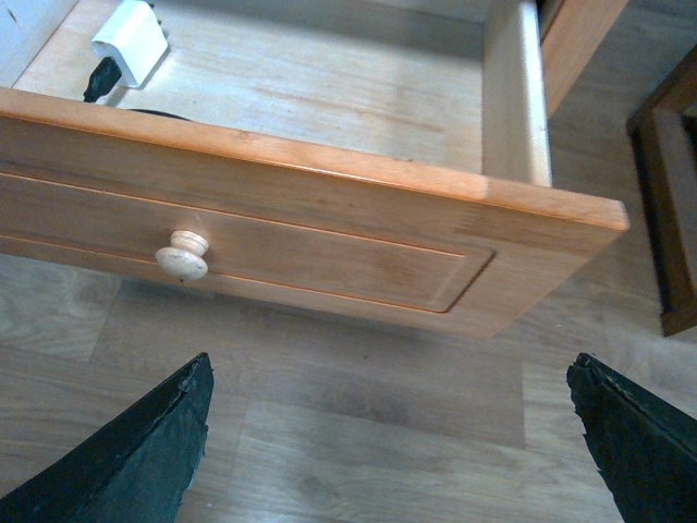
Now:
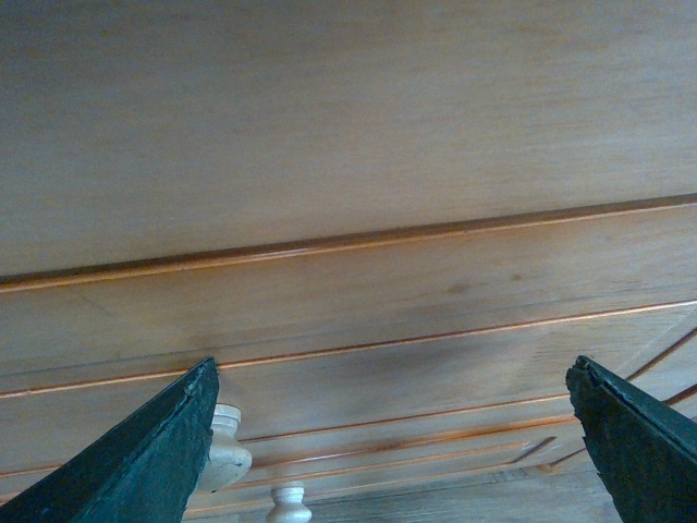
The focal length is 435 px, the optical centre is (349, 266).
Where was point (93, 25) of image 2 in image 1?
out of view
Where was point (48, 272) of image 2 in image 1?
out of view
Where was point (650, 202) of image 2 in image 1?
out of view
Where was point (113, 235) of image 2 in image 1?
out of view
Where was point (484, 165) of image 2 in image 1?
out of view
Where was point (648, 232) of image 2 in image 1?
out of view
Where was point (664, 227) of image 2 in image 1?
out of view
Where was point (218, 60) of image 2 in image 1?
out of view
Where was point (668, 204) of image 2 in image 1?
out of view
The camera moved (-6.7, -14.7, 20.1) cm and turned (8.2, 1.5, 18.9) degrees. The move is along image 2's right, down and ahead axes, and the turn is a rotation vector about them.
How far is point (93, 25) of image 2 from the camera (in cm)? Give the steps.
Match in image 1: out of view, so can't triangulate
Depth ≈ 4.2 cm
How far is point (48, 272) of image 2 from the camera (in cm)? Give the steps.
Match in image 1: out of view, so can't triangulate
Depth ≈ 6.7 cm
